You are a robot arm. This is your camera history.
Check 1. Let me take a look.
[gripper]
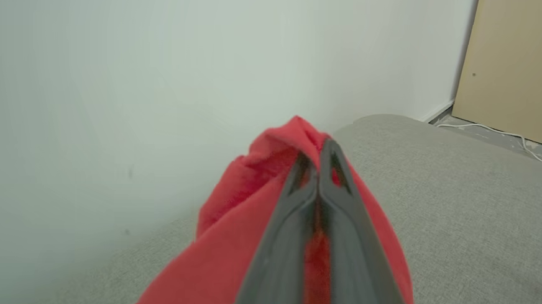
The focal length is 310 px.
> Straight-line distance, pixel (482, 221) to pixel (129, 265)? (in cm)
36 cm
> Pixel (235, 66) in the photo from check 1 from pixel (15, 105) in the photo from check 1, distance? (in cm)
27 cm
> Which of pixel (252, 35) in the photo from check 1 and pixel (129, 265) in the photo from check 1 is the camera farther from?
Pixel (252, 35) in the photo from check 1
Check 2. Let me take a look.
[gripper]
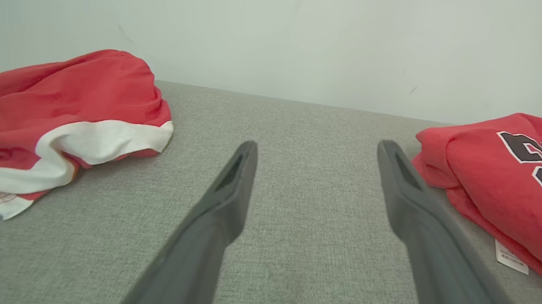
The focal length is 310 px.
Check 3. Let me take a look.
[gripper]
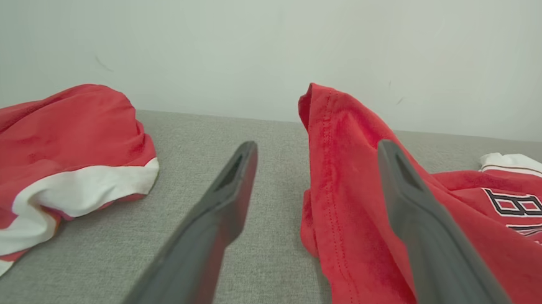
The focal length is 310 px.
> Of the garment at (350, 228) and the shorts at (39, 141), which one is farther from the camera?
The shorts
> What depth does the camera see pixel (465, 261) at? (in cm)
6 cm
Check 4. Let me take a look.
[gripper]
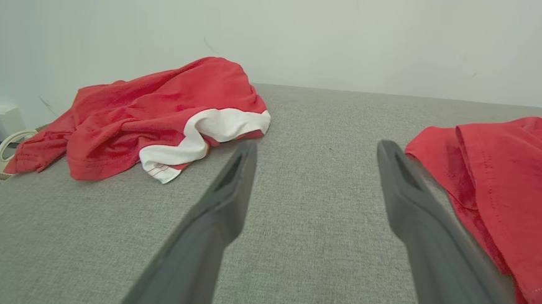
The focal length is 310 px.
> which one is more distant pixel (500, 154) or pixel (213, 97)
Pixel (213, 97)
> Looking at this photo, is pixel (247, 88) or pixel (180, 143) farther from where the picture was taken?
Pixel (247, 88)
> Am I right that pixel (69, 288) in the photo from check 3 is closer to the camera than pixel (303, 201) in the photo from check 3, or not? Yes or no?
Yes
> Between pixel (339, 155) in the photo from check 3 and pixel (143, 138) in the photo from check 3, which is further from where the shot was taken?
Pixel (143, 138) in the photo from check 3
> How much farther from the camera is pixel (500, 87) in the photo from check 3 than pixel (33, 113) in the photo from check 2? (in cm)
26 cm
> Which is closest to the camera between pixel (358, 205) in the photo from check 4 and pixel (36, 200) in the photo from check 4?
Pixel (358, 205) in the photo from check 4
